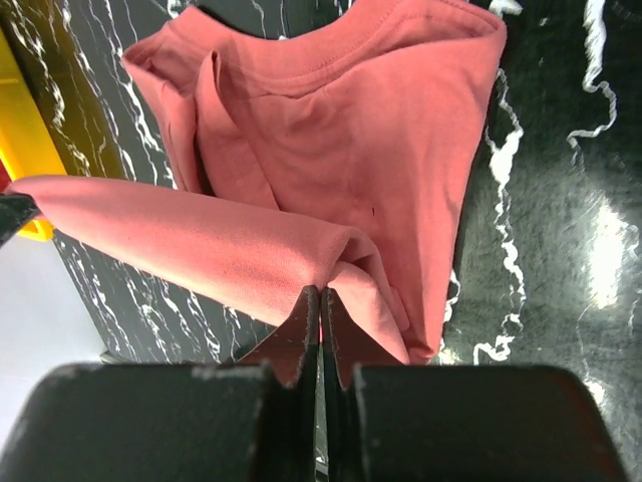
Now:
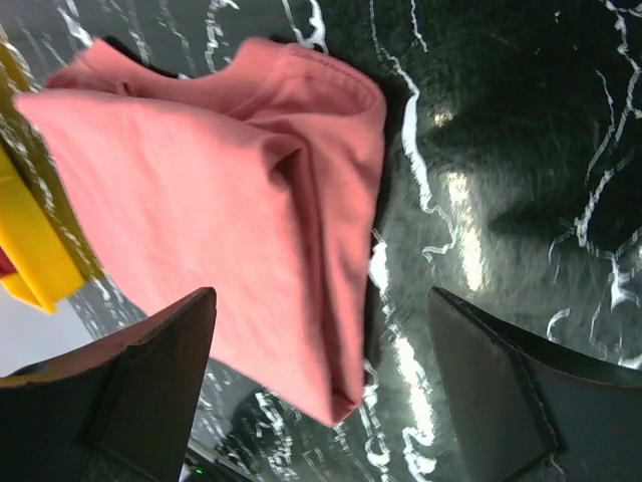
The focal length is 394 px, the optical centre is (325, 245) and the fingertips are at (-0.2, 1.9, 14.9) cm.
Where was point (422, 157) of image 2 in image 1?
[604, 23]
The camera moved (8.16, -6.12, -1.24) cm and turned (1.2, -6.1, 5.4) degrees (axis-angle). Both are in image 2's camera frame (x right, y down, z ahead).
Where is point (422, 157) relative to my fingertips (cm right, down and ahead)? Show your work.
In image 1: (604, 23)
Lens distortion: small
With the camera's turn undone = (604, 23) rotated by (-1.2, 6.1, -5.4) degrees = (644, -13)
Parallax in x = 644 - 422 = 222 px
Pixels from centre = 644 - 325 = 319 px
Depth = (focal length * move right - pixels from centre * move ahead) / parallax = (394 * 8.16 - 319 * (-1.24)) / 222 = (3215.04 - (-395.56)) / 222 = 3610.6 / 222 = 16.3 cm
Right of the camera = (x - centre x) * depth / focal length = (422 - 325) * 16.3 / 394 = 4.0 cm
Down from the camera = (y - centre y) * depth / focal length = (157 - 245) * 16.3 / 394 = -3.6 cm
From the fingertips = (right, down, depth) - fingertips = (4.0, -3.6, 16.3) - (-0.2, 1.9, 14.9) = (4.2, -5.5, 1.4) cm
Between the fingers? no
